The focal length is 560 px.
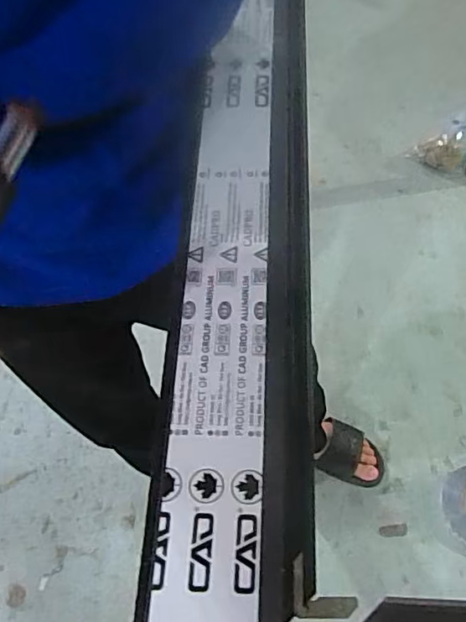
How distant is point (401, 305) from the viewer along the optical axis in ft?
4.695

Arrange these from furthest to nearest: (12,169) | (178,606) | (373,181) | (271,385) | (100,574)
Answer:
1. (373,181)
2. (100,574)
3. (271,385)
4. (12,169)
5. (178,606)

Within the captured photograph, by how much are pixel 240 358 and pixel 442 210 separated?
1.443 meters

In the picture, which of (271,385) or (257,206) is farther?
(257,206)

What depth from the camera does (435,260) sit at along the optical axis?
150.3cm

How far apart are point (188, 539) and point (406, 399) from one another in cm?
110.0

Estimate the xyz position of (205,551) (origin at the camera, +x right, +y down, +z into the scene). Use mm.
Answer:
(-13, 116, 261)

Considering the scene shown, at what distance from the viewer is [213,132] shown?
0.424m

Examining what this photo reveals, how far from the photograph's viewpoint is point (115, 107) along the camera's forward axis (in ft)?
1.346

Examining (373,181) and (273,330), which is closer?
(273,330)

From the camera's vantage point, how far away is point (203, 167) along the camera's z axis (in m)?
0.400

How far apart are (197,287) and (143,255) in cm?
19.5

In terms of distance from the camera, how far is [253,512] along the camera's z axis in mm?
270

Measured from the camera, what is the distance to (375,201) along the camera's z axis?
1623mm

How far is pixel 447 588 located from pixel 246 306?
980 mm

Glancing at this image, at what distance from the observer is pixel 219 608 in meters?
0.247

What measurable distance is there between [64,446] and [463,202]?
1256 millimetres

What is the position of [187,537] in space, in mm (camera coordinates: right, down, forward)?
(-22, 111, 265)

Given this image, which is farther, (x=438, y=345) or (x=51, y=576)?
(x=438, y=345)

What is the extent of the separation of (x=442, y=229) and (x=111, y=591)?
4.058 feet

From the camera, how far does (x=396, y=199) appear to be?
161.4cm

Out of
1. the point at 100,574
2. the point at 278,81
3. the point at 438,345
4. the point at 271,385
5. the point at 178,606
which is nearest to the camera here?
the point at 178,606

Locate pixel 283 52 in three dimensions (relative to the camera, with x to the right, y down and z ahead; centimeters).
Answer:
(4.2, -20.9, 47.3)
